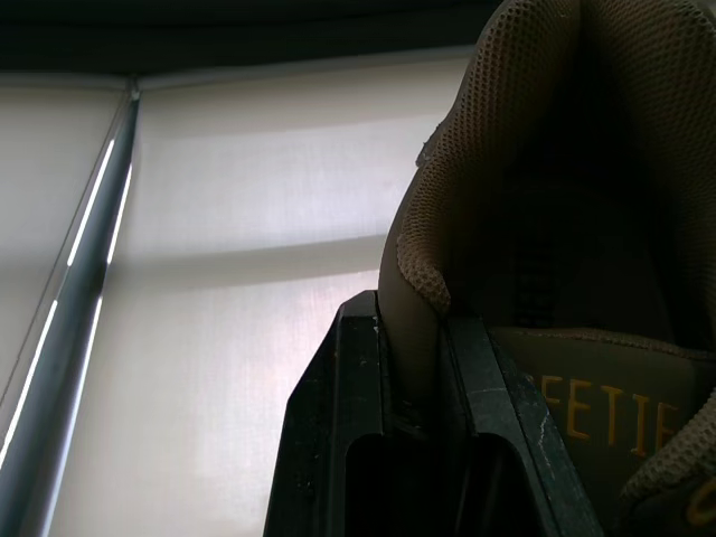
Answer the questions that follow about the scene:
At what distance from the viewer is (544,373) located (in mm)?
82

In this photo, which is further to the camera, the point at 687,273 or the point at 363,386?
the point at 687,273

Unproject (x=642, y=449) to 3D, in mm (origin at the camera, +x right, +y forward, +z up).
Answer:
(51, 78, -33)

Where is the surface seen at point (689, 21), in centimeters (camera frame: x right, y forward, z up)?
(5.3, 7.1, 4.0)

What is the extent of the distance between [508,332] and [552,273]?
33 mm

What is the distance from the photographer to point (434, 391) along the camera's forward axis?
76 mm

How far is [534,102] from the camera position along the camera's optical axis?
76 mm

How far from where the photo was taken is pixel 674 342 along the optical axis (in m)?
0.097

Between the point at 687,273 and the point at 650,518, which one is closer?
the point at 650,518

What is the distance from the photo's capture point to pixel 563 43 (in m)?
0.075

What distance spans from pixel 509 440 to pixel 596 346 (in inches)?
1.29

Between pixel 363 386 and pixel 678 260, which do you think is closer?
pixel 363 386

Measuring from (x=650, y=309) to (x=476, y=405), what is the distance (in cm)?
6.2

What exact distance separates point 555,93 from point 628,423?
6.2 centimetres

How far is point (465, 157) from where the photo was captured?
76mm

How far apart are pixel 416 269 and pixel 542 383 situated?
0.109 feet

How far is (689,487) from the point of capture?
0.061 metres

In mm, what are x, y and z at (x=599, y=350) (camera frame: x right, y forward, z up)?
(45, 82, -16)

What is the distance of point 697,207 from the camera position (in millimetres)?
84

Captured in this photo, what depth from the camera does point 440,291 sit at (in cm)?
7.3

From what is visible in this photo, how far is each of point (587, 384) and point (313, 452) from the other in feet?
0.171
